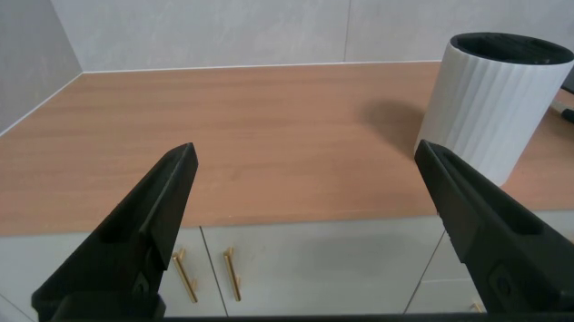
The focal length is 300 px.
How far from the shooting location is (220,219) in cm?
42.2

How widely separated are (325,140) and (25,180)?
0.531 meters

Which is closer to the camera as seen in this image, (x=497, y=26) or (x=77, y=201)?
(x=77, y=201)

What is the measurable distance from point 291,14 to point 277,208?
61.9cm

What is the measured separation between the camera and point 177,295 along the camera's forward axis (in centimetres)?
58.9

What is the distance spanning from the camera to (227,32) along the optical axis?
84.6 cm

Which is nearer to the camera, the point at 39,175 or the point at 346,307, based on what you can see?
the point at 39,175

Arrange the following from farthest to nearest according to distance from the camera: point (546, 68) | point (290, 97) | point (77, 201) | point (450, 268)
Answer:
1. point (290, 97)
2. point (450, 268)
3. point (77, 201)
4. point (546, 68)

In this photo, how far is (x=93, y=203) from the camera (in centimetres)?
44.9

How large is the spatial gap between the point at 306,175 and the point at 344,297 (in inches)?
12.48

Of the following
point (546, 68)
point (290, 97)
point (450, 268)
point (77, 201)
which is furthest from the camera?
point (290, 97)

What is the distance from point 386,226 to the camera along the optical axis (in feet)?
1.526

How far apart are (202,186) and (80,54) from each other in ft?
2.294

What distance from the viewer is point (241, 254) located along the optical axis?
500mm

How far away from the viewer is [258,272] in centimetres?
54.3

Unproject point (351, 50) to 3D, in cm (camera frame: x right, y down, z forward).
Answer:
(19.6, -33.5, 89.8)

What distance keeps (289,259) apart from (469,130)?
0.348m

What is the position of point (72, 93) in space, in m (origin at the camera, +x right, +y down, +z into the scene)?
(-0.571, -0.179, 0.778)

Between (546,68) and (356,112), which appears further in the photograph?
(356,112)

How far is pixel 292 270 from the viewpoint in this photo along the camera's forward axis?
0.544 m

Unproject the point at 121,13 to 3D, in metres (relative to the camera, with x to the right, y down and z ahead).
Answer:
(-0.452, -0.404, 0.801)

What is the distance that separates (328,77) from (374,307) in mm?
601

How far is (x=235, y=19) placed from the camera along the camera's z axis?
0.827m
